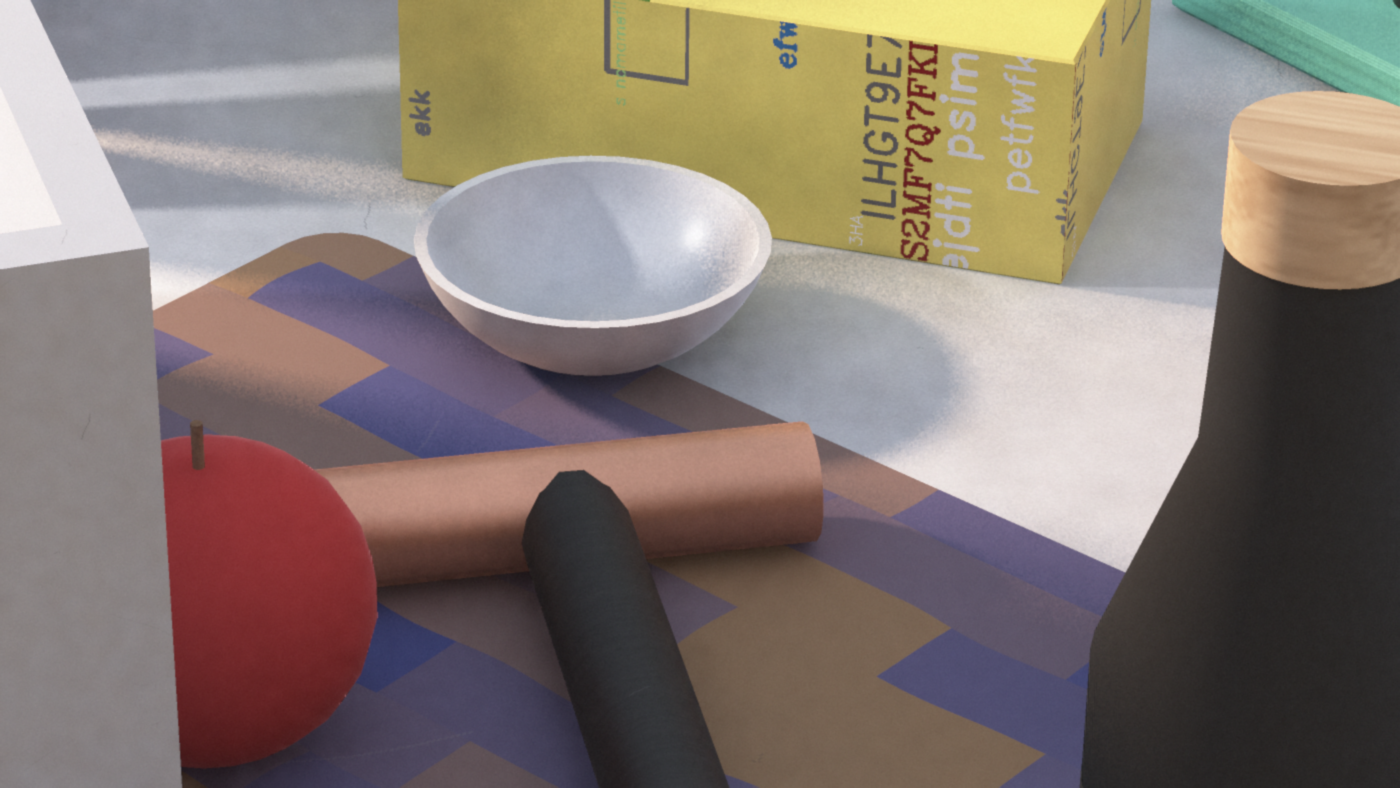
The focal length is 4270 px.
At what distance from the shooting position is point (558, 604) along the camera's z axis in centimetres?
89.7

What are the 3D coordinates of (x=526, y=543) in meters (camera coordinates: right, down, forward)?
(-0.038, 0.032, 0.925)

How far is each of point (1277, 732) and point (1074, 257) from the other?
0.44 m

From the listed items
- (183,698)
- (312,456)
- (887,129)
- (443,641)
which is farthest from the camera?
(887,129)

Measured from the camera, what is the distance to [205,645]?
0.84m

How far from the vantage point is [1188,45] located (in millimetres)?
1177

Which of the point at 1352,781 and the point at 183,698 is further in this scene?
the point at 183,698

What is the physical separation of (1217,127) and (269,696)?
0.39m

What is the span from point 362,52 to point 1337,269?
584 millimetres

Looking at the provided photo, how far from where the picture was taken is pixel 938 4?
1.05m

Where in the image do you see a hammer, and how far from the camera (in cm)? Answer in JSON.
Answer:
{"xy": [599, 560], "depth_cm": 90.1}

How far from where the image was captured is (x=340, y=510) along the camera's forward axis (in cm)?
86.6

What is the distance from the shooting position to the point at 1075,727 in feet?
2.94

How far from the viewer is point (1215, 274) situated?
1065 millimetres

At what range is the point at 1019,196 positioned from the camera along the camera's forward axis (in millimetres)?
1050

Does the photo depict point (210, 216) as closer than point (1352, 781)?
No

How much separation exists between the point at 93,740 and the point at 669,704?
22.2 cm

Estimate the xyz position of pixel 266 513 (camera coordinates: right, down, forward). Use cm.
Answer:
(-8.6, 2.4, 85.0)
